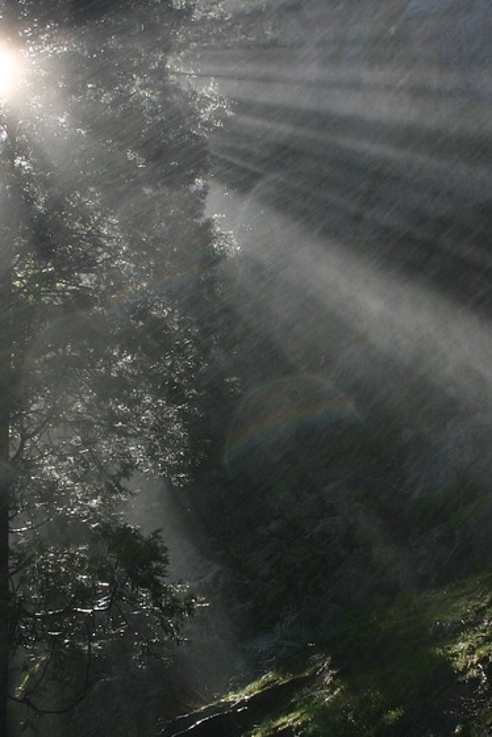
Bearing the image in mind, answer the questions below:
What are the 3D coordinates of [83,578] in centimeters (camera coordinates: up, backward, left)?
(-263, -1321, 202)

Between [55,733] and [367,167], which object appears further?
[367,167]

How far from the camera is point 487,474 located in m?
16.1

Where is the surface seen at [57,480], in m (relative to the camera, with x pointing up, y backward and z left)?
(-1.51, -14.30, 2.54)

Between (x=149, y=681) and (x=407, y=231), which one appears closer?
(x=149, y=681)

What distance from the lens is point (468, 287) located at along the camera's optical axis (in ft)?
66.4

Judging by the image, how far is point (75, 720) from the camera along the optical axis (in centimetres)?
1752

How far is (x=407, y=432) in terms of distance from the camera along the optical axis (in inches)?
739

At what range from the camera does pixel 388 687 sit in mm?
11290

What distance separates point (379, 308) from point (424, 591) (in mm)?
9040

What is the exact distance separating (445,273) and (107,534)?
10331 millimetres

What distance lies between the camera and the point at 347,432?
66.5 feet

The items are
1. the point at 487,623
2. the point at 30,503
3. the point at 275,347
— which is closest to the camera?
the point at 487,623

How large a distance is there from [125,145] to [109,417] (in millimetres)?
4538

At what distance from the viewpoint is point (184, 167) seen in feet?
56.4

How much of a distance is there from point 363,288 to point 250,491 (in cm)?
545

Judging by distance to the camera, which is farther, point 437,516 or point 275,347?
point 275,347

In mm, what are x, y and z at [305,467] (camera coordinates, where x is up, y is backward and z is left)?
(-1852, -20253, -1094)

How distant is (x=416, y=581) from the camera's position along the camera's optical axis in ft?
50.4

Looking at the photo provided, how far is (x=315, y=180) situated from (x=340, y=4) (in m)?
8.68

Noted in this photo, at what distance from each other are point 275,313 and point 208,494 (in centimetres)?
608

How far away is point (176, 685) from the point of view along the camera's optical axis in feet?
56.6

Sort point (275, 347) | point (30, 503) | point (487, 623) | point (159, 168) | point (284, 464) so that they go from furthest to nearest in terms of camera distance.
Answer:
point (275, 347) → point (284, 464) → point (159, 168) → point (30, 503) → point (487, 623)
